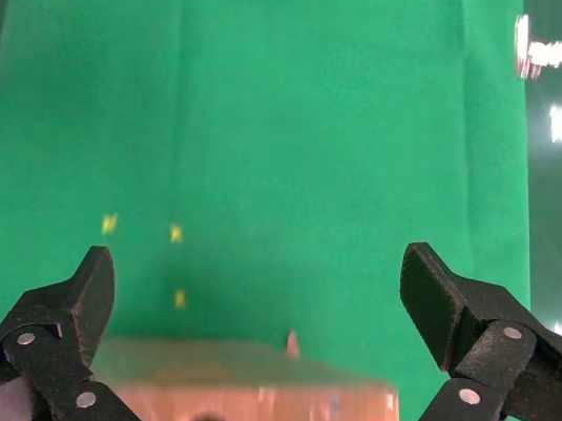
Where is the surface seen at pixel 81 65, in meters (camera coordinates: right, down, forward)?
(-0.197, -0.143, 0.438)

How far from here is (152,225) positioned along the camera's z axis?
16.85 inches

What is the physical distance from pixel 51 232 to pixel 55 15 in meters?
0.220

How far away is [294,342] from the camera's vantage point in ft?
1.441

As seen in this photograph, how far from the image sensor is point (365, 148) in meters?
0.488

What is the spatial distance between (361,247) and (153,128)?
23.8 cm

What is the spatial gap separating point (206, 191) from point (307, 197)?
0.331ft

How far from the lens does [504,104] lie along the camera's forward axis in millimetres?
537

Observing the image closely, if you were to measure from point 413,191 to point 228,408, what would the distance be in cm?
35.5

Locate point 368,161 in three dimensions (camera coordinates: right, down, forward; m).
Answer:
(0.088, -0.050, 0.486)

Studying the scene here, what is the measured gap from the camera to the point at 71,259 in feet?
1.334

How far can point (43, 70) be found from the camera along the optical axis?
0.429m

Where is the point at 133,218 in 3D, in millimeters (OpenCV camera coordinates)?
(-141, 8, 425)

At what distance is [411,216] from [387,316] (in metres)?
0.105

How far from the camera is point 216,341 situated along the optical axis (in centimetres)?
41.5

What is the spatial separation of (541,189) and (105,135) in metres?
0.465

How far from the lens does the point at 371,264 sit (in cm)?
46.9

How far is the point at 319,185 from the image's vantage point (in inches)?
18.51
